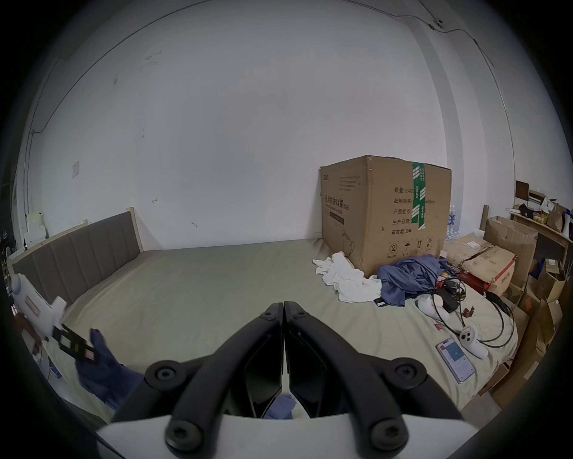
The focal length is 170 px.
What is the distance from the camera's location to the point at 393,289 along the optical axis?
52.1cm

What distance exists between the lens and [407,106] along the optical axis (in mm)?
954

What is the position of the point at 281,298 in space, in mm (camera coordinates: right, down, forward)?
(-18, 251, 592)

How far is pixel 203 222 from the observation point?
1.142 meters

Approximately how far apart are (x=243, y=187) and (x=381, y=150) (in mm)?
1070

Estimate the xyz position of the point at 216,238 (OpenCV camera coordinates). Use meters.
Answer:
(-0.518, 0.060, 1.181)

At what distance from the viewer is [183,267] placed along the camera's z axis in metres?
0.841

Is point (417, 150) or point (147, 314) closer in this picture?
point (147, 314)

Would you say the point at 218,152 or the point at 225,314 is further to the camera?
the point at 218,152

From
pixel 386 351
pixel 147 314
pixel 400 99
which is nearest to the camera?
pixel 386 351

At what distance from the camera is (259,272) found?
783mm

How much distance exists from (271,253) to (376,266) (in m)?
0.590

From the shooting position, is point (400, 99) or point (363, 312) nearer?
point (363, 312)

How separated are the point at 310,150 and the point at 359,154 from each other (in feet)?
1.211

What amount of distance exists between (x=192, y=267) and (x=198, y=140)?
2.788 feet

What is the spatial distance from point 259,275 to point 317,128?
0.995m

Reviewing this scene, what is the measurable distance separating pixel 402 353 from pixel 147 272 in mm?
1220

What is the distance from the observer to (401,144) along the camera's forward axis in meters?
1.060

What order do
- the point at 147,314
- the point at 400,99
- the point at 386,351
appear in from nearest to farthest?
the point at 386,351 < the point at 147,314 < the point at 400,99

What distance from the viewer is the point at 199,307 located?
535 millimetres

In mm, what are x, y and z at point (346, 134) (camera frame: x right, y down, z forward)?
(423, -681, 1035)

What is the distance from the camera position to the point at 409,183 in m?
0.539

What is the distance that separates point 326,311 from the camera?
1.662 feet
